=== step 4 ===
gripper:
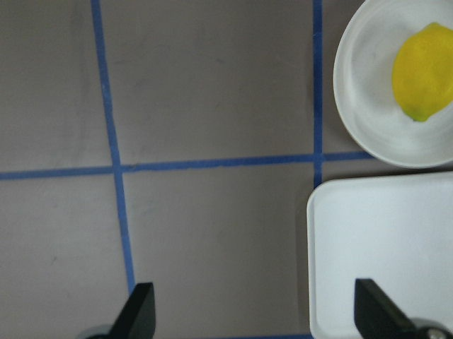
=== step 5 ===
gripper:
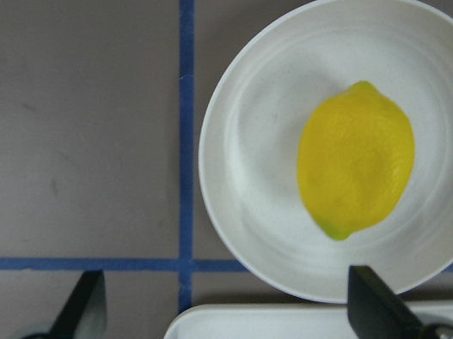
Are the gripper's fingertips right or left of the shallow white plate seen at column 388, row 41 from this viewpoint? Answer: left
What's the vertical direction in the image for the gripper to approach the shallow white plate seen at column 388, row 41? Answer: up
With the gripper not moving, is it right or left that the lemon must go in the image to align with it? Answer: left
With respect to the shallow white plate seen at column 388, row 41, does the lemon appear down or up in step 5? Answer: down
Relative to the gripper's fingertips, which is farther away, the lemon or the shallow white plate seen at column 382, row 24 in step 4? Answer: the shallow white plate
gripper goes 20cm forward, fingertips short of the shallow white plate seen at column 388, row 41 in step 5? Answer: no
